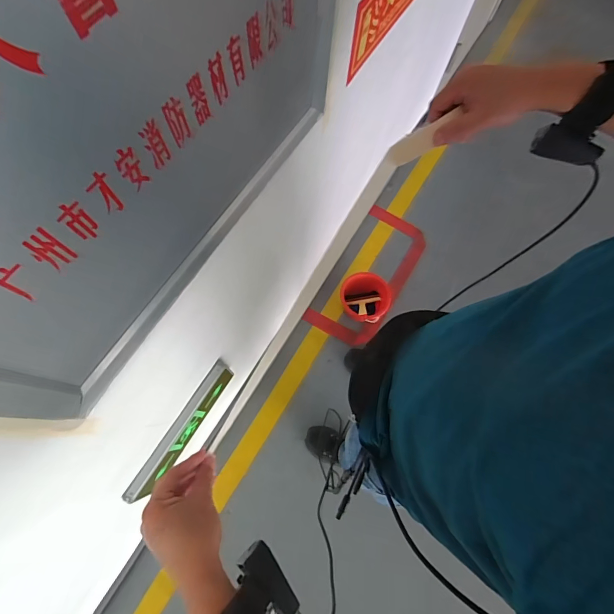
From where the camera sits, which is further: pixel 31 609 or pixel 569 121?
pixel 31 609

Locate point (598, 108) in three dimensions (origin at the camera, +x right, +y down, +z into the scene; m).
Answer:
(0.317, -0.215, 0.392)

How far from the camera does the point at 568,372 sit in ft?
0.77

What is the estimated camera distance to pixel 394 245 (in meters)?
1.84

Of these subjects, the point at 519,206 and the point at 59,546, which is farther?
the point at 519,206

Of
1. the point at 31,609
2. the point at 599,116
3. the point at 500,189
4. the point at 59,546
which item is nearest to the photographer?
the point at 599,116

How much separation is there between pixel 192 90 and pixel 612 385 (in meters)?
0.39

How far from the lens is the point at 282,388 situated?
4.921 feet

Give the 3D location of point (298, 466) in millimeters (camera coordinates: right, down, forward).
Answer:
(-32, 604, 1359)

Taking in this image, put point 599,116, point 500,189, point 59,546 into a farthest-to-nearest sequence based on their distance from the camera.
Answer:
1. point 500,189
2. point 59,546
3. point 599,116

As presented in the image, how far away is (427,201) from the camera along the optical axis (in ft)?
5.71

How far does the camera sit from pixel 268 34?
0.39 meters

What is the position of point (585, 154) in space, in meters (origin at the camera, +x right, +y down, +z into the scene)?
(0.330, -0.181, 0.427)

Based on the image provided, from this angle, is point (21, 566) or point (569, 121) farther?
point (21, 566)

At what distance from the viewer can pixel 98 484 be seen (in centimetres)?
147.6

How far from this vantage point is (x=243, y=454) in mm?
1380

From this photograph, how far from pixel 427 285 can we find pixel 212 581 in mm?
1750

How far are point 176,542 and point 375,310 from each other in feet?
4.30

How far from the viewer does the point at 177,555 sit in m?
0.33

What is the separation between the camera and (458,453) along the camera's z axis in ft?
1.02

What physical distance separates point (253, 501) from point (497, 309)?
120.1 centimetres

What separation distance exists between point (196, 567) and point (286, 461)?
3.591 ft

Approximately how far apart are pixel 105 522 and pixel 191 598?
1.47m
